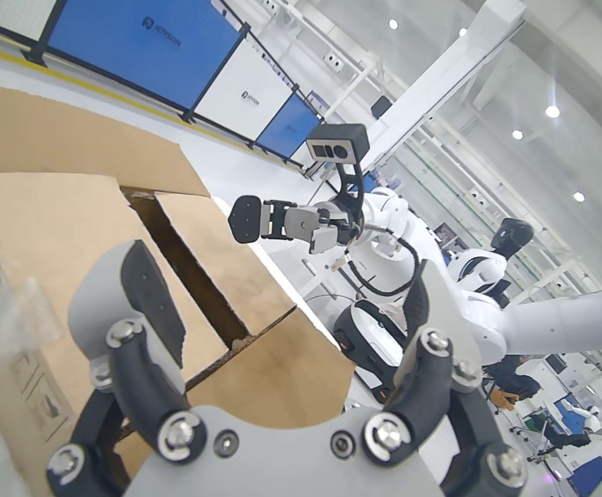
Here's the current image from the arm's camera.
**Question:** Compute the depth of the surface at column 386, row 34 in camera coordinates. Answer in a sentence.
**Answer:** The surface at column 386, row 34 sits about 5511 millimetres away.

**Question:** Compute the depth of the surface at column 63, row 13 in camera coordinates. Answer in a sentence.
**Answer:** The surface at column 63, row 13 sits about 1564 millimetres away.

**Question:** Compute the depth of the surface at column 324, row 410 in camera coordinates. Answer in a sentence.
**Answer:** The surface at column 324, row 410 sits about 286 millimetres away.

